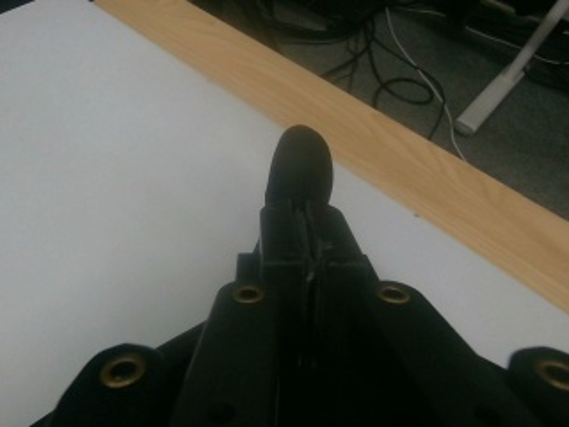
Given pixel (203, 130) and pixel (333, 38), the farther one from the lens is pixel (333, 38).
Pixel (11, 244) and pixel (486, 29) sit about 185.3 cm from each other.
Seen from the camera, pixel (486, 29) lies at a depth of 160.1 cm.
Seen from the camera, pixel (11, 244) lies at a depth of 21.9 cm.
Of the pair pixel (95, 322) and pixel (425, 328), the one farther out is pixel (95, 322).
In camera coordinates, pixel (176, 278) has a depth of 22.2 cm.
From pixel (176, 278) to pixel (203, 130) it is 12.2 cm.
